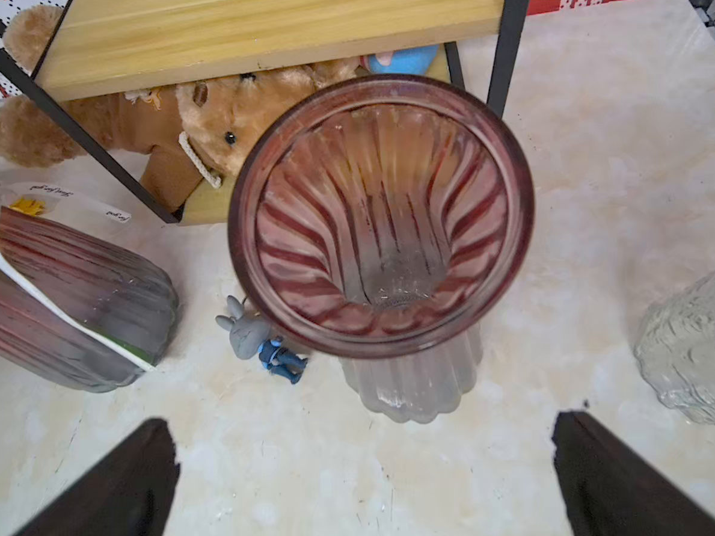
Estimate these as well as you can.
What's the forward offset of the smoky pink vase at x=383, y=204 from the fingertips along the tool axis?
Looks like 4.1 inches.
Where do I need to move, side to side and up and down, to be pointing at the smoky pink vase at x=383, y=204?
Just 0.3 inches right and 0.5 inches up.
